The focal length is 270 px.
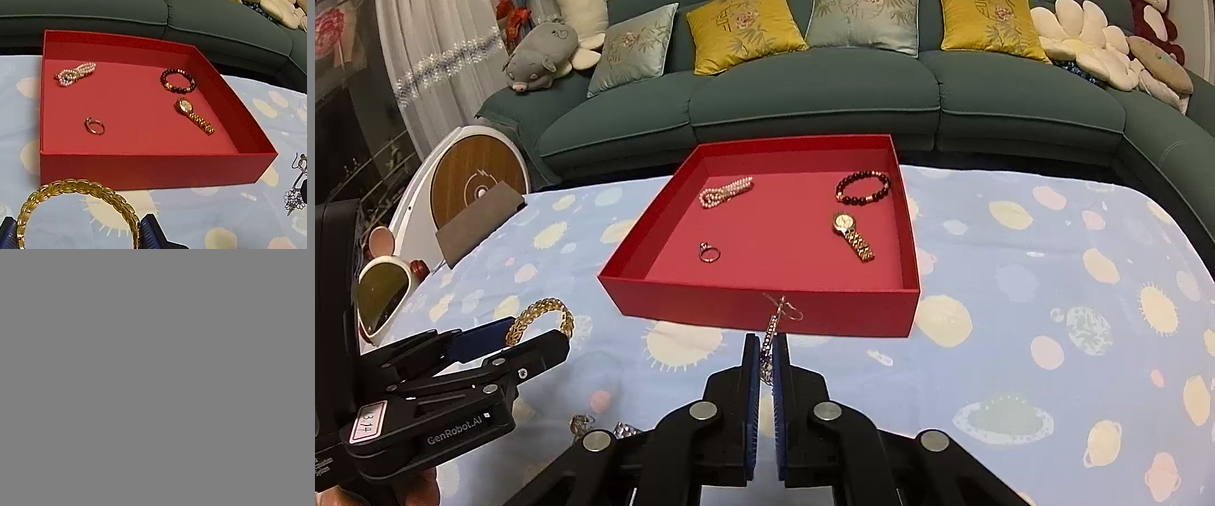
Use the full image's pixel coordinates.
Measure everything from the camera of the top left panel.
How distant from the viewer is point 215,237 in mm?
229

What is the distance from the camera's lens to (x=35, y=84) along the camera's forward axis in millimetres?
323

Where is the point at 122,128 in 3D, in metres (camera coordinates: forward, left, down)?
(0.303, 0.034, 0.004)

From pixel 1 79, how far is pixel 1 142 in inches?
4.76

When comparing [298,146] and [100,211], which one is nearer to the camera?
[100,211]

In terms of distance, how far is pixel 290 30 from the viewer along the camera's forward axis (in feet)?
4.267

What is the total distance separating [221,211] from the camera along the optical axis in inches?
10.01

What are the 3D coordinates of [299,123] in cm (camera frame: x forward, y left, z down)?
(46.8, -28.6, -1.0)

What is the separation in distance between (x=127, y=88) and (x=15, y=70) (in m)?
0.159

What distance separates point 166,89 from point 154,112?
0.215ft

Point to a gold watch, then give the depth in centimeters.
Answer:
(193,117), 35.5 centimeters

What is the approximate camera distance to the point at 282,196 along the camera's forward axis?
30.0 centimetres

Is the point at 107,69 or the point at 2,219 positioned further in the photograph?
the point at 107,69

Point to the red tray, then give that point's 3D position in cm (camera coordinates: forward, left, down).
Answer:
(148, 168), at (22.3, 0.3, 3.6)

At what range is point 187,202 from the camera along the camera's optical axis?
250 millimetres

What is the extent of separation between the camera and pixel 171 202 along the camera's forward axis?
0.244 meters

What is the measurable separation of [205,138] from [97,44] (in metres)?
0.204

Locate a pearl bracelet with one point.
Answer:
(74,75)

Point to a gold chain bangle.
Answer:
[79, 193]

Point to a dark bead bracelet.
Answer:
(177, 79)

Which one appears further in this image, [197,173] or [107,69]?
[107,69]

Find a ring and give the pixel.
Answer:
(93,127)

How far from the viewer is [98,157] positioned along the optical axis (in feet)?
0.648
